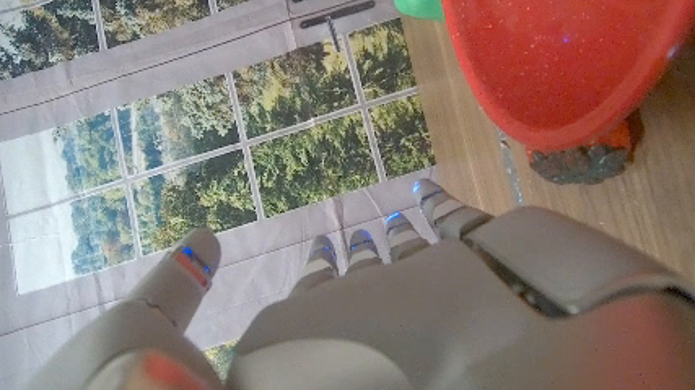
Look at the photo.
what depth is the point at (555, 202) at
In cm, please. 23.6 centimeters
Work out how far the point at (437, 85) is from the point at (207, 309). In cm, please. 44.2 centimeters
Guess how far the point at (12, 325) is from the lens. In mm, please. 562 millimeters
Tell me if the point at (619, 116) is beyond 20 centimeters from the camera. no
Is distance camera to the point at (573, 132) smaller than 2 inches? no
